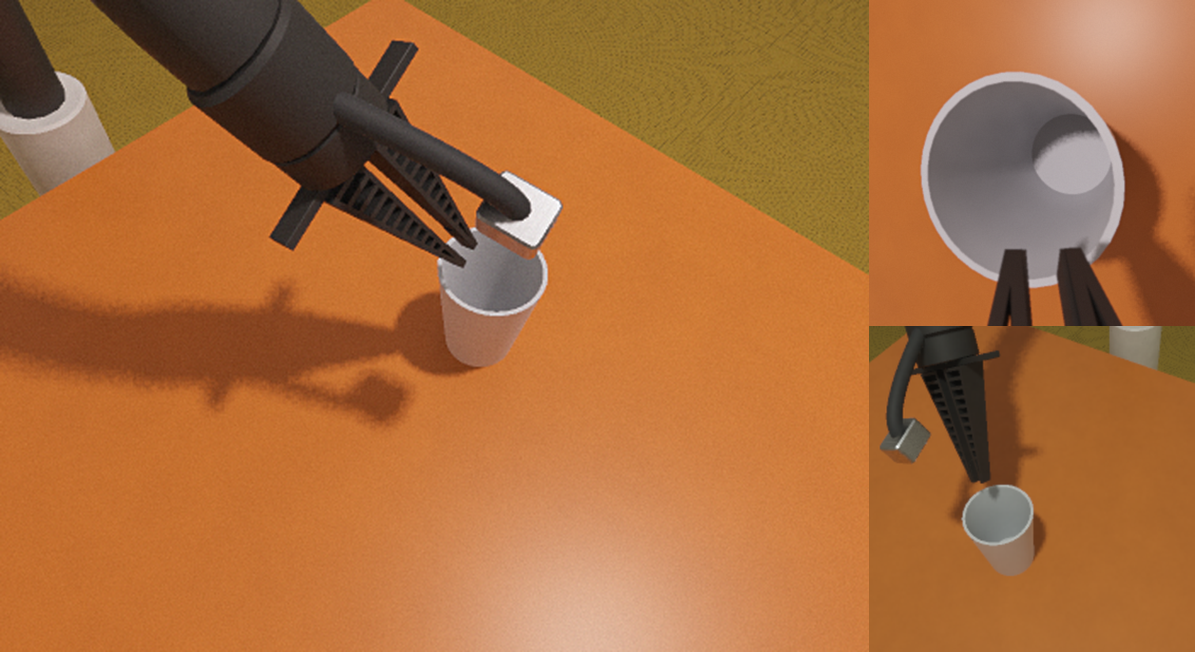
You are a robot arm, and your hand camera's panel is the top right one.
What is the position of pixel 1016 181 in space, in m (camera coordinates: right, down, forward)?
(-0.009, 0.010, 0.195)

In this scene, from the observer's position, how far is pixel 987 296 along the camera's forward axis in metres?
0.249

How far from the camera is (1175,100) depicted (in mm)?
191

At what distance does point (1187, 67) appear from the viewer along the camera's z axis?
18.7 centimetres

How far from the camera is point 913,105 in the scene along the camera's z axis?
0.812 ft

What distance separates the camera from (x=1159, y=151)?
197 mm

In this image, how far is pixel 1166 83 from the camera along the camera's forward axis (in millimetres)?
191

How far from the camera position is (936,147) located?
136 millimetres

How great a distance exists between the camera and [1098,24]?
198 mm

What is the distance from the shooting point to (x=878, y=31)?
24.9 cm

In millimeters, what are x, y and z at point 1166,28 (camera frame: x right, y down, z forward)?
(71, -72, 187)
